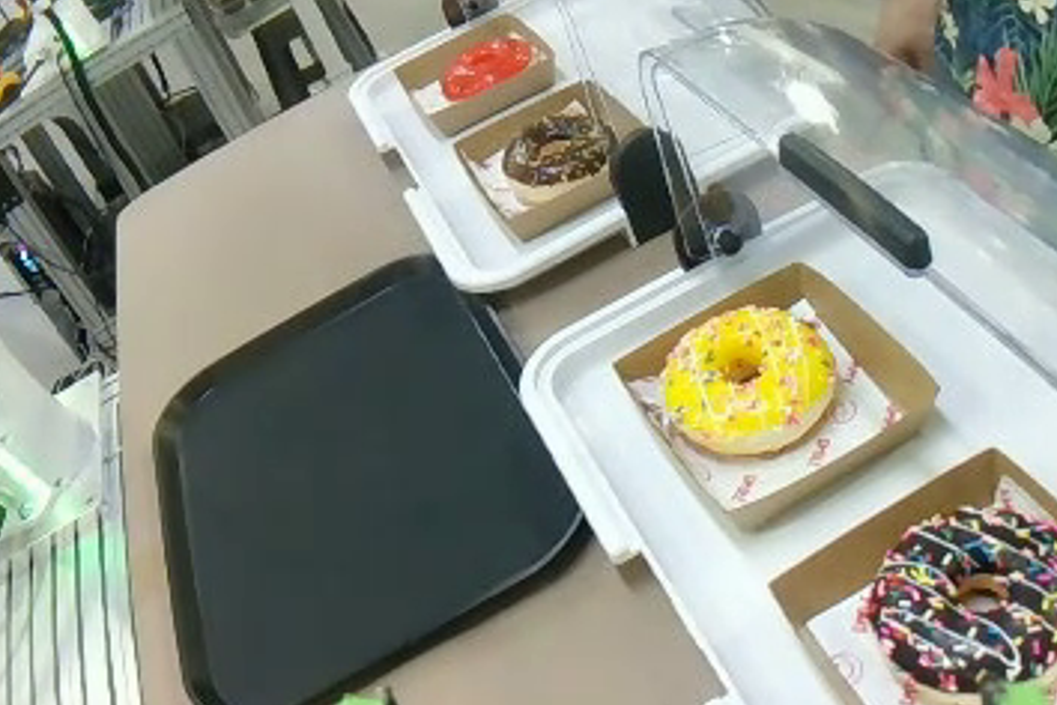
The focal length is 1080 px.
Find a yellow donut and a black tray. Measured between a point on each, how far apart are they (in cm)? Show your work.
Yellow donut: pixel (750, 374), depth ≈ 58.5 cm
Black tray: pixel (359, 485), depth ≈ 65.3 cm
Difference in the image plane ≈ 24.5 cm
Depth difference = 65.3 − 58.5 = 6.8 cm
Total distance = √(difference in the image plane² + depth difference²) = √(24.5² + 6.8²) = 25.4 cm
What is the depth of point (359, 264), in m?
0.832
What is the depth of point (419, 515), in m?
0.621
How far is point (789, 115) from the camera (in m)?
0.494
